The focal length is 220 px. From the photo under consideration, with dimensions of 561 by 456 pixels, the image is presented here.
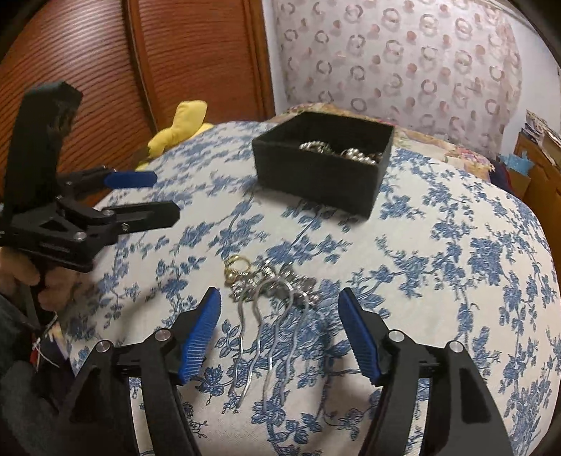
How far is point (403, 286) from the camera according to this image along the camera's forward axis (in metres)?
0.142

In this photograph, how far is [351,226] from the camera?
0.192 meters

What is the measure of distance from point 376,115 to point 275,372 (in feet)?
7.074

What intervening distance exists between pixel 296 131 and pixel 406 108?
6.191 feet

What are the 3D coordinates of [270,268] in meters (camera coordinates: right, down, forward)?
(-0.008, 0.031, 0.168)

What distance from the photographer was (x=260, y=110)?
126.6 centimetres

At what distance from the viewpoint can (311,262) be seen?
6.64 inches

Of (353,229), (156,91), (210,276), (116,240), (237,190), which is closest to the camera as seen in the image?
(116,240)

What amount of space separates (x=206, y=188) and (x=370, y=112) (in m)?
2.012

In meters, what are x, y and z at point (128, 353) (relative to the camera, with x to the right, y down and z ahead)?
(-0.059, 0.047, 0.059)

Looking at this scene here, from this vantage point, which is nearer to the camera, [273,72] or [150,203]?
[150,203]

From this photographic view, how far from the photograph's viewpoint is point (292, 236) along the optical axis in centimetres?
19.0

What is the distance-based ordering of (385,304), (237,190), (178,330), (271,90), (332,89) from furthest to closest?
(271,90), (332,89), (237,190), (385,304), (178,330)

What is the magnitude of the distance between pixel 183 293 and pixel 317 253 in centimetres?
11.3

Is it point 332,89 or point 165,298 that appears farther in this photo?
point 332,89

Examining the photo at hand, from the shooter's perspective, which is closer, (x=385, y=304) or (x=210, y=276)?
(x=385, y=304)

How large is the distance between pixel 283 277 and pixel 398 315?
0.089 metres

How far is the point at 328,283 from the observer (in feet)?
0.503

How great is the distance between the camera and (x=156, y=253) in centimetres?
19.2

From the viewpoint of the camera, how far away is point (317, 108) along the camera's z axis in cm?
123.9

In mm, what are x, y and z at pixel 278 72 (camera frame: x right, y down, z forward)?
(-17, -1614, 1860)

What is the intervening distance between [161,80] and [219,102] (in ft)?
1.218

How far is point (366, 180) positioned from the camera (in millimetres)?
170
